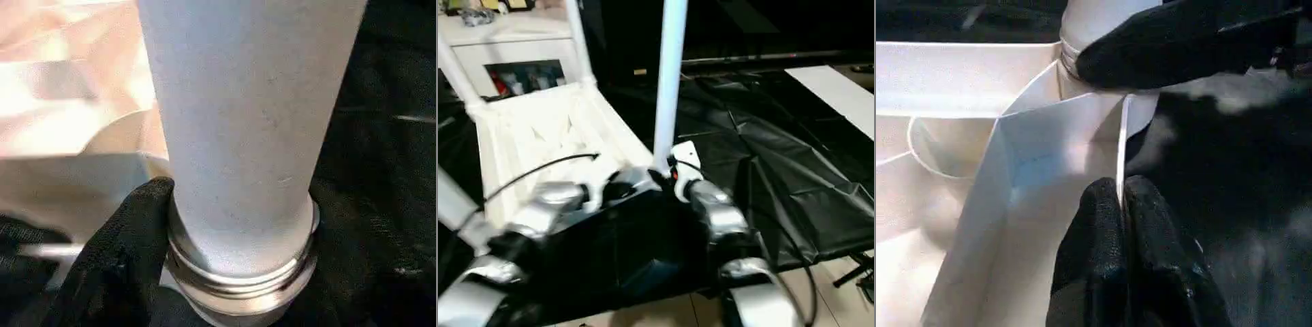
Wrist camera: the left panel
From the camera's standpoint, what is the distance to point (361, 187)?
0.637ft

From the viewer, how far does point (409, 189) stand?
0.187 metres

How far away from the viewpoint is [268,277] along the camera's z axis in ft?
0.265

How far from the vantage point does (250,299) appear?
81mm

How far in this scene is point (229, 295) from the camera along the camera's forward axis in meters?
0.082
